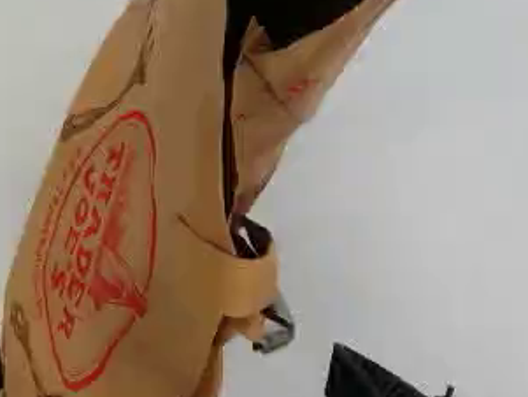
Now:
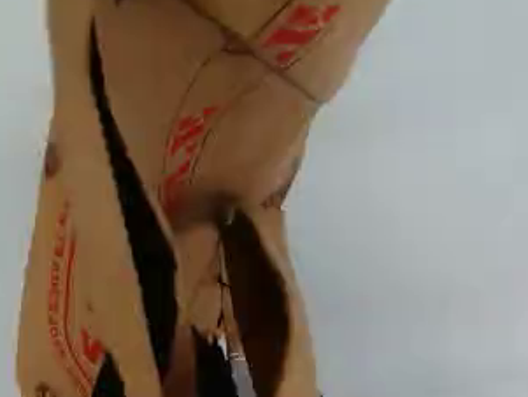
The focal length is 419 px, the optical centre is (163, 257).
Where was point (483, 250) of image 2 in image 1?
[487, 279]
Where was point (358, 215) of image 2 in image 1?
[358, 248]
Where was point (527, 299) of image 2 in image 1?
out of view
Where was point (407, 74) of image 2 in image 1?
[402, 110]
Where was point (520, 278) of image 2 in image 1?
[526, 305]
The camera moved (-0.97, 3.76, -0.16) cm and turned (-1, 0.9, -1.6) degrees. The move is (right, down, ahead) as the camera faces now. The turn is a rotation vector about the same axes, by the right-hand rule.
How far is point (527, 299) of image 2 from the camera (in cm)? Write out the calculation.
In image 1: out of view, so can't triangulate
Depth by eye ~ 54.4 cm
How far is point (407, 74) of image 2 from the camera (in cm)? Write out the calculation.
In image 1: (402, 110)
Lens distortion: small
Without the rotation = (402, 110) rotated by (1, -0.9, 1.6) degrees = (399, 110)
Parallax in y = 110 - 74 = 36 px
Pixels from centre = 110 - 257 = -147 px
Depth = (focal length * move down - pixels from centre * move ahead) / parallax = (419 * 3.76 - (-147) * (-0.16)) / 36 = (1575.44 - 23.52) / 36 = 1551.92 / 36 = 43.1 cm
